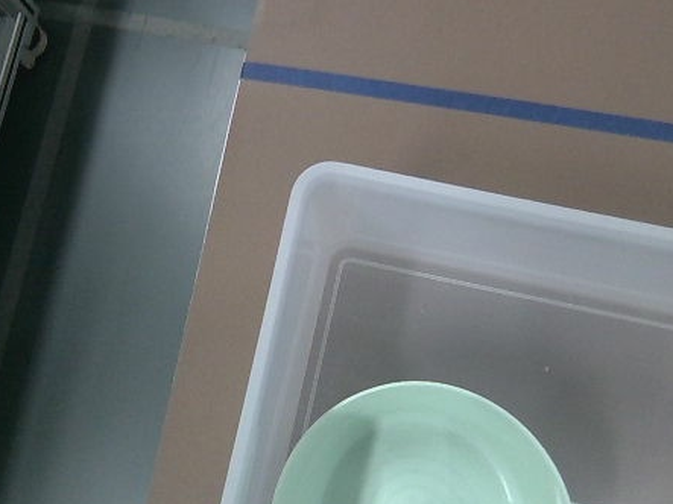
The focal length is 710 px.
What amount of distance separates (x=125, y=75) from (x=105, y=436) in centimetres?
64.5

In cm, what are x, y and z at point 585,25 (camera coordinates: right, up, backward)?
(12.9, 11.8, -37.1)

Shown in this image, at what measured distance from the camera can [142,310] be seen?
1.189m

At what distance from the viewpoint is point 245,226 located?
356 mm

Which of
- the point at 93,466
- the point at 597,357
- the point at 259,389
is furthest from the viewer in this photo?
the point at 93,466

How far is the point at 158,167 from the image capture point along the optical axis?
4.076 ft

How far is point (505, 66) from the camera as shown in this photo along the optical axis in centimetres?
36.9

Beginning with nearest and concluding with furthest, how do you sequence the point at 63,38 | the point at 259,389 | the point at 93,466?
the point at 259,389 < the point at 93,466 < the point at 63,38

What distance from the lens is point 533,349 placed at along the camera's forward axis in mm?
341

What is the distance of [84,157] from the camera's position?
125.3cm

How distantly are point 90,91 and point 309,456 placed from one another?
1142mm

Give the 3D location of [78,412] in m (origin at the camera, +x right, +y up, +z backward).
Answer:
(-0.429, -0.266, -1.159)

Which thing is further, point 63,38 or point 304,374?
point 63,38

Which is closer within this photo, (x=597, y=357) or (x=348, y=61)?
(x=597, y=357)

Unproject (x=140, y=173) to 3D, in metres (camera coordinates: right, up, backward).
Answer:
(-0.350, 0.140, -1.242)

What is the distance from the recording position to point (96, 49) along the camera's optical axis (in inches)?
51.11

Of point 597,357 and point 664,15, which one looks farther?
point 664,15

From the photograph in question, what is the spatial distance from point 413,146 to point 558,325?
0.368ft

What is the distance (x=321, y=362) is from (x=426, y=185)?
0.412ft

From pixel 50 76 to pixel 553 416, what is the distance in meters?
1.217

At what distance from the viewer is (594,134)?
360mm

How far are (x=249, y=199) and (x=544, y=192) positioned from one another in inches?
5.81

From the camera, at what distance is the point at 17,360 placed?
3.874 ft
